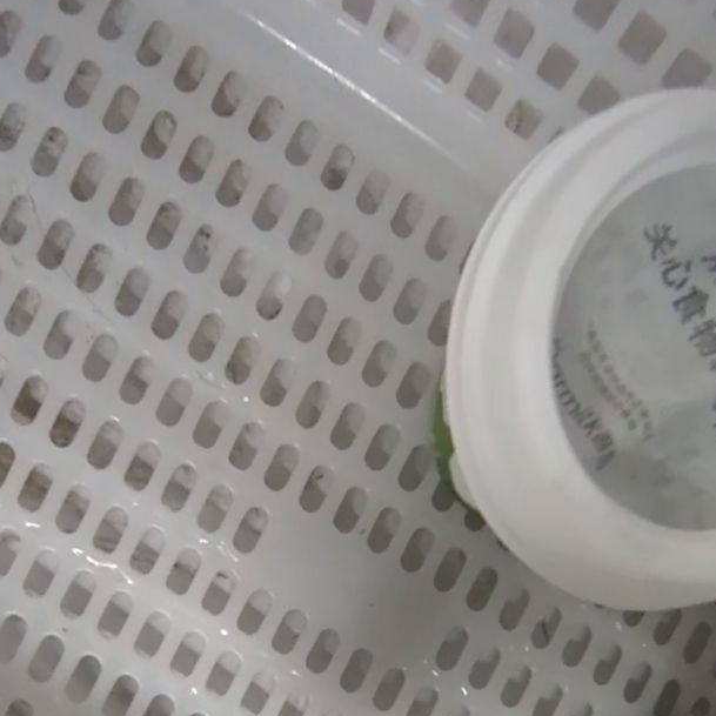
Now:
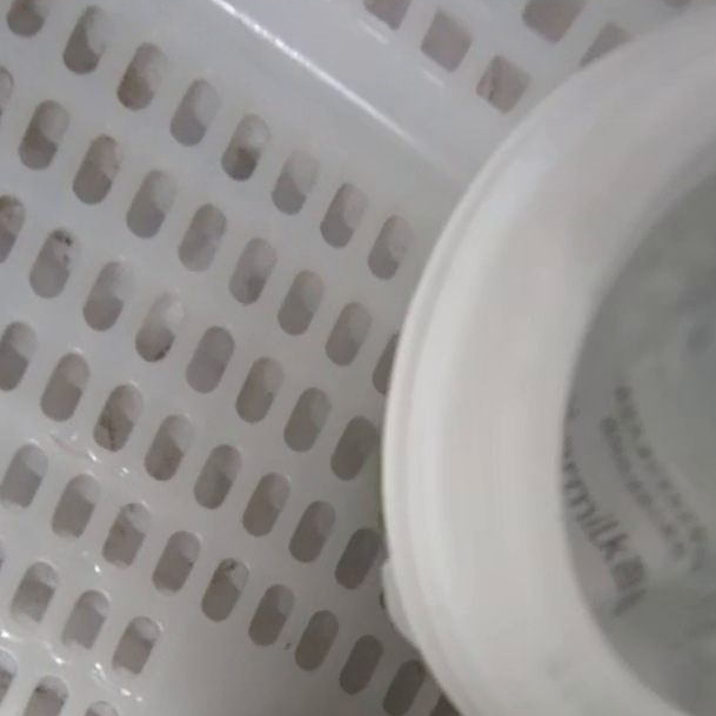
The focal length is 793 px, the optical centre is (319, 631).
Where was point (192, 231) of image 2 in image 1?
[298, 226]
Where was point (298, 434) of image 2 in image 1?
[371, 374]
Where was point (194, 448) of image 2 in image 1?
[296, 383]
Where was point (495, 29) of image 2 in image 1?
[517, 82]
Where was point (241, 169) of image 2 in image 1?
[334, 183]
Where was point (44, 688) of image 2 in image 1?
[180, 563]
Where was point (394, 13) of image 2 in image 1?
[446, 72]
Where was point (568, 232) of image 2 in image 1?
[546, 197]
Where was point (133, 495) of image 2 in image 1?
[252, 416]
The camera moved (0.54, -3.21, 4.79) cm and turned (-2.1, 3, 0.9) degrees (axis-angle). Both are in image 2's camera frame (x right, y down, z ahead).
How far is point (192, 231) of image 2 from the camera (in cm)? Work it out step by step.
In image 1: (298, 226)
Lens distortion: small, but non-square pixels can throw off triangulation
Depth by eye ≈ 13.5 cm
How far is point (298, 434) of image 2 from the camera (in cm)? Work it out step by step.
In image 1: (371, 374)
Lens distortion: small, but non-square pixels can throw off triangulation
Depth by eye ≈ 13.9 cm
